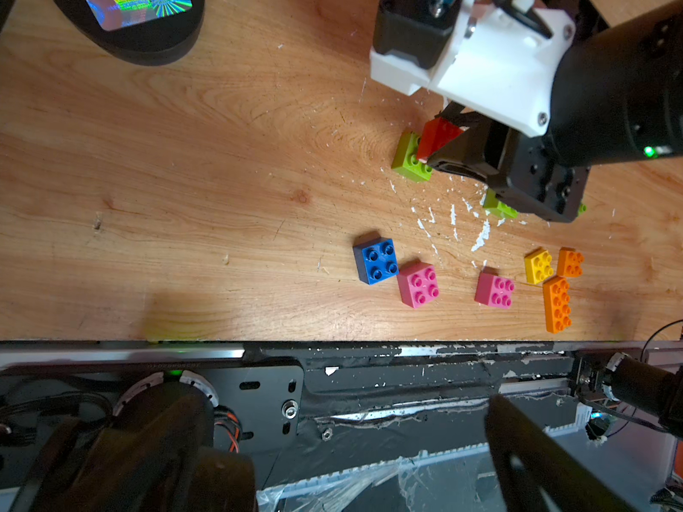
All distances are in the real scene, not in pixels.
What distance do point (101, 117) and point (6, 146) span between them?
51mm

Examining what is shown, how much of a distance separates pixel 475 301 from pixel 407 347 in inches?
3.77

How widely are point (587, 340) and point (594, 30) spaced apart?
0.430m

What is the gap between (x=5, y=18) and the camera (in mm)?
160

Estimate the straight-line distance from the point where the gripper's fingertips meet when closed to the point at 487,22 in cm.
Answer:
15.4

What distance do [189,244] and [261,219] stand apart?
0.055m

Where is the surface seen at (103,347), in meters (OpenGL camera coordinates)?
(-0.166, -0.059, -0.201)

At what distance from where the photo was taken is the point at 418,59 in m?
0.126

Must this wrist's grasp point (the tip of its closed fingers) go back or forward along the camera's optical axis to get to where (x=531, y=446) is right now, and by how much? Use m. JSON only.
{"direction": "back", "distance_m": 0.023}

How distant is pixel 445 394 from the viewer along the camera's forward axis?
0.330 meters

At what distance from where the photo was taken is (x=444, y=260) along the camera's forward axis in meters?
0.305

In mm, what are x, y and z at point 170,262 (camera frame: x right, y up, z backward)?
(-124, -4, -207)

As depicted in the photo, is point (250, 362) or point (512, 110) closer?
point (512, 110)

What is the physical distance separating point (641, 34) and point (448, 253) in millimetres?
212

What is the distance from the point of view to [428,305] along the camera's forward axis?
30.3 centimetres

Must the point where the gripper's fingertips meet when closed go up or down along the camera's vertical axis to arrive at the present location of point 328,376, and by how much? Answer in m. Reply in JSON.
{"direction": "down", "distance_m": 0.056}

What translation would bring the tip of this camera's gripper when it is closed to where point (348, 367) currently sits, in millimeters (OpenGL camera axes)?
(7, -51, -181)

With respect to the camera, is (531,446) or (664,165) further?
(664,165)

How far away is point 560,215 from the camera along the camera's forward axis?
0.164 m

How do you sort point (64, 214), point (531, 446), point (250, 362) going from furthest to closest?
point (250, 362) → point (64, 214) → point (531, 446)

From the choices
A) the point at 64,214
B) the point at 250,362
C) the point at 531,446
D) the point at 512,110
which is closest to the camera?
the point at 531,446

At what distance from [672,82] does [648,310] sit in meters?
0.577

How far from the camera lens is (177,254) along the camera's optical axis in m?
0.208

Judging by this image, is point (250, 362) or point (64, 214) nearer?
point (64, 214)

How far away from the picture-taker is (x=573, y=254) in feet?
1.222

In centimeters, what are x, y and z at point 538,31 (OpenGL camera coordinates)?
(8.6, 9.2, -12.2)

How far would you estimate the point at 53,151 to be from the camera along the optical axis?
17.5 cm
